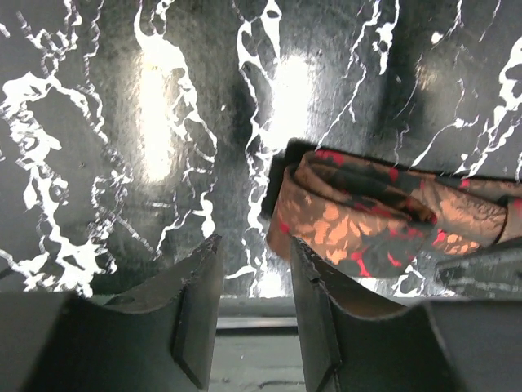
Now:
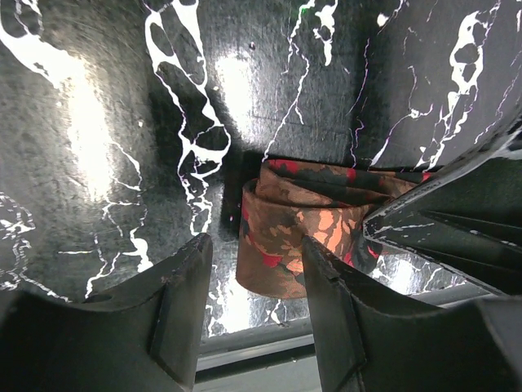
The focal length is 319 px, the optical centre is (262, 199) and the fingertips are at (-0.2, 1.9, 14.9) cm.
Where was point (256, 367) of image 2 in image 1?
[284, 336]
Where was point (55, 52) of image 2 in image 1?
[171, 48]
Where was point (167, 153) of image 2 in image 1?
[239, 133]
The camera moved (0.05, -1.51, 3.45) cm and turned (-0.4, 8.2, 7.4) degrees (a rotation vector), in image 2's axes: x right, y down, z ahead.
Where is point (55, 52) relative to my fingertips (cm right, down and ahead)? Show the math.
Same point in image 1: (171, 48)
Lens distortion: small
Corrected for the turn = (171, 48) rotated by (0.4, -8.2, -7.4) degrees = (98, 53)
Parallax in x = 98 - 55 = 43 px
Pixels from centre = 98 - 262 = -164 px
Depth = (focal length * move right - pixels from centre * move ahead) / parallax = (319 * 0.05 - (-164) * 3.45) / 43 = (15.95 - (-565.8)) / 43 = 581.75 / 43 = 13.5 cm
Right of the camera ≈ -8.9 cm
Down from the camera ≈ -6.3 cm
Offset = (right, down, depth) - fingertips = (-8.9, -6.3, 13.5) - (-0.2, 1.9, 14.9) = (-8.7, -8.2, -1.4) cm
If I closed now, would that point be between the fingertips? no
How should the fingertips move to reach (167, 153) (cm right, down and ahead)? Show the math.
Same point in image 1: (239, 133)
Lens distortion: small
Corrected for the turn = (239, 133) rotated by (0.4, -8.2, -7.4) degrees = (184, 136)
Parallax in x = 184 - 167 = 17 px
Pixels from centre = 184 - 262 = -78 px
Depth = (focal length * move right - pixels from centre * move ahead) / parallax = (319 * 0.05 - (-78) * 3.45) / 17 = (15.95 - (-269.1)) / 17 = 285.05 / 17 = 16.8 cm
Right of the camera = (x - centre x) * depth / focal length = (167 - 262) * 16.8 / 319 = -5.0 cm
Down from the camera = (y - centre y) * depth / focal length = (153 - 199) * 16.8 / 319 = -2.4 cm
Offset = (right, down, depth) - fingertips = (-5.0, -2.4, 16.8) - (-0.2, 1.9, 14.9) = (-4.8, -4.3, 1.9) cm
If I closed now, would that point be between the fingertips? no
